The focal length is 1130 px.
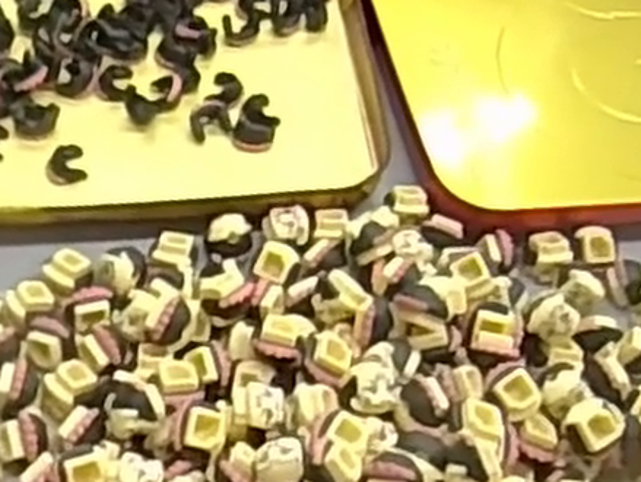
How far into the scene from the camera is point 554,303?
0.370m

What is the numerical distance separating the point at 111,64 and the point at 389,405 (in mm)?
181

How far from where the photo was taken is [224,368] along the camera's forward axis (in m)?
0.353

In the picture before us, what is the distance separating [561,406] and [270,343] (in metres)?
0.090

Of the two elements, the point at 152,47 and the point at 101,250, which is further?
the point at 152,47

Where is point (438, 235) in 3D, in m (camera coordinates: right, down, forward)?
(0.041, -0.002, 0.396)

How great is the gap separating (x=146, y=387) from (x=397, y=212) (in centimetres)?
11.9

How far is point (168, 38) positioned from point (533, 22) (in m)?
0.161

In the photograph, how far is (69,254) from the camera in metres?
0.371

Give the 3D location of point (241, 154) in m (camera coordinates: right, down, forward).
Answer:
(-0.029, -0.032, 0.417)

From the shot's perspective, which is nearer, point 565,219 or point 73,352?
point 73,352

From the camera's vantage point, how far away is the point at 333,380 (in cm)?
34.1

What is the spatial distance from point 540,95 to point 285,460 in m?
0.215

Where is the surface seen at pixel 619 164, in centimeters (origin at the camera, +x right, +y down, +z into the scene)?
(11.3, -2.9, 43.3)

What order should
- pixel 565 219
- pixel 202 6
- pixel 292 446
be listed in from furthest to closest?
pixel 202 6
pixel 565 219
pixel 292 446

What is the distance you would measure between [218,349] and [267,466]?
0.054 m

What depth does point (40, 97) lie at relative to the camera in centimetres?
41.7

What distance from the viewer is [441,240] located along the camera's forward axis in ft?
1.293

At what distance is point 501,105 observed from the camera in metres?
0.452

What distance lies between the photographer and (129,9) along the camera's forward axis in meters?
0.451

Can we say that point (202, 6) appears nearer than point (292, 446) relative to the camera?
No

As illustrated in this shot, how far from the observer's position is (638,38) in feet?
1.616

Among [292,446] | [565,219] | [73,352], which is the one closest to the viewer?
[292,446]
